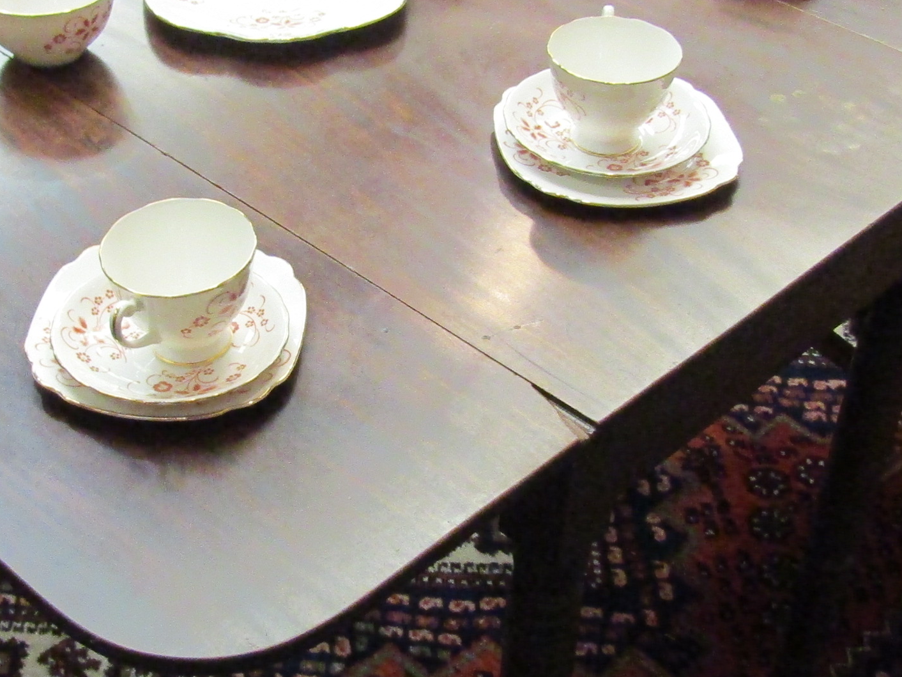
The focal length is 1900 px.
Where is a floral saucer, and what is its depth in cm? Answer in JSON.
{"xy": [176, 408], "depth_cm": 106.8}
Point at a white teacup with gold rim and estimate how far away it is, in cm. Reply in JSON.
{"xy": [178, 275], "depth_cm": 108.7}
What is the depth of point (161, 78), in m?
1.335
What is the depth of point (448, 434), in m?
1.064
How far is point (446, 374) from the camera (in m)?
1.099
